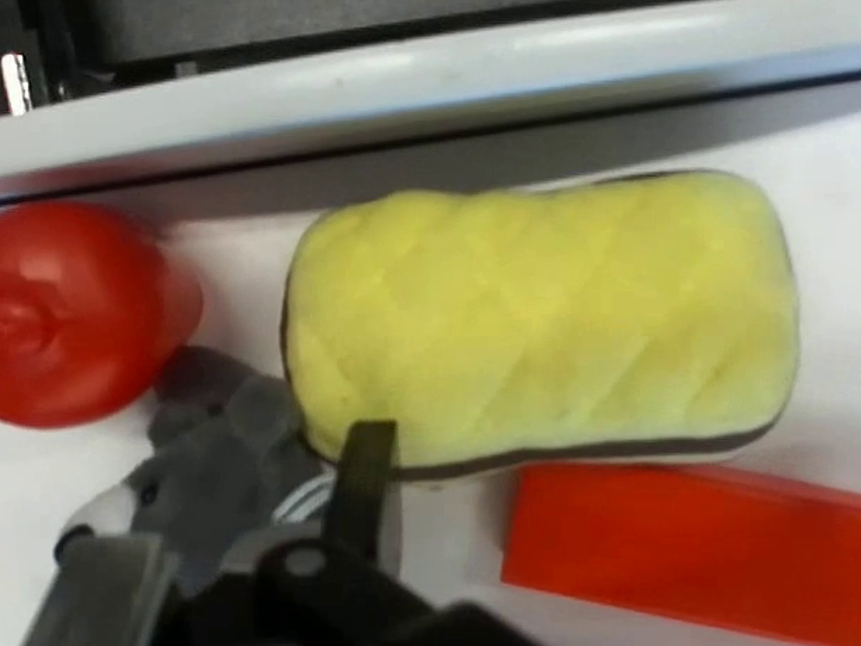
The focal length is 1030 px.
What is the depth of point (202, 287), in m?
0.210
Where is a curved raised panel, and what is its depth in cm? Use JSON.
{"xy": [472, 94], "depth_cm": 15.5}
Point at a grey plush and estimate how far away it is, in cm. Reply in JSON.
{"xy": [213, 458], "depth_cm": 16.6}
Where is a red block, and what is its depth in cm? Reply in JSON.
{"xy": [744, 565], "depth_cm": 19.7}
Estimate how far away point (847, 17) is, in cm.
15.9
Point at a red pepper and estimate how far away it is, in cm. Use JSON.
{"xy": [37, 311], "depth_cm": 16.7}
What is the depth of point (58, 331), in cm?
16.9
